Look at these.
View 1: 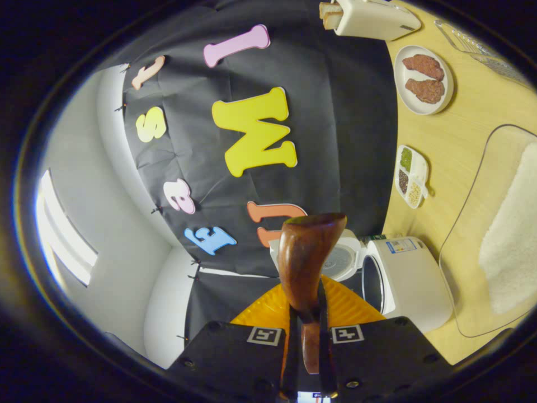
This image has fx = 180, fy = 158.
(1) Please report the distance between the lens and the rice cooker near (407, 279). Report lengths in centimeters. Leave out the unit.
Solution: 22.4
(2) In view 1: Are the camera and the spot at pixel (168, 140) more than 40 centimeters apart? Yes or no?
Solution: yes
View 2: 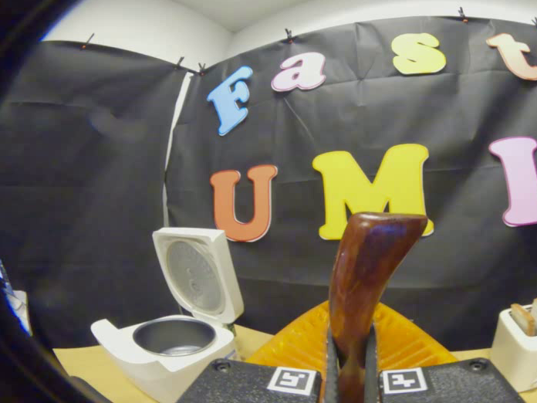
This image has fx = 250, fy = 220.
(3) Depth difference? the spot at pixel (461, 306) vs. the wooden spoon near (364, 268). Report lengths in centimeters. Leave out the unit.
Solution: 41.0
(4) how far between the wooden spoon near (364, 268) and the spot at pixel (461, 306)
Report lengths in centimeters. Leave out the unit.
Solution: 71.8
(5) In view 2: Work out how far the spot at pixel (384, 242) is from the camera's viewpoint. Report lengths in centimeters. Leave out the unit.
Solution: 7.5
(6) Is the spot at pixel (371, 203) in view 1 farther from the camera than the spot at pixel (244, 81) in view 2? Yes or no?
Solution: no
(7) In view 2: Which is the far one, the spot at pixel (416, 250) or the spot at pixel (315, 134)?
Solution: spot at pixel (315, 134)
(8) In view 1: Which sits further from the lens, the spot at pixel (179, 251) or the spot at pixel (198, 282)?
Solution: spot at pixel (179, 251)
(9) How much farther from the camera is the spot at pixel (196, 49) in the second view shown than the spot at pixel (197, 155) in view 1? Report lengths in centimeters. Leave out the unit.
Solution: 67.7
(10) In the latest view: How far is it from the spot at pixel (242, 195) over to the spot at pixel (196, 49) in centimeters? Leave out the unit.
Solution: 142.0
